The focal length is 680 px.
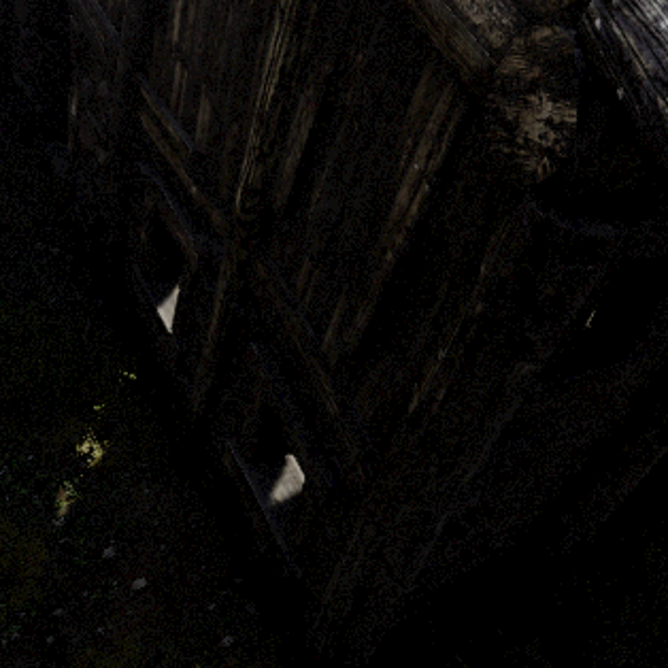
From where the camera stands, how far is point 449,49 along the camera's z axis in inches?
128

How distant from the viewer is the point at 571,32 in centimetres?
265

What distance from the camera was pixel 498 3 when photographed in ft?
9.86

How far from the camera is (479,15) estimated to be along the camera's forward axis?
3067 millimetres

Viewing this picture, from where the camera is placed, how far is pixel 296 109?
4.52 metres

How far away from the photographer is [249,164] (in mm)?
5011
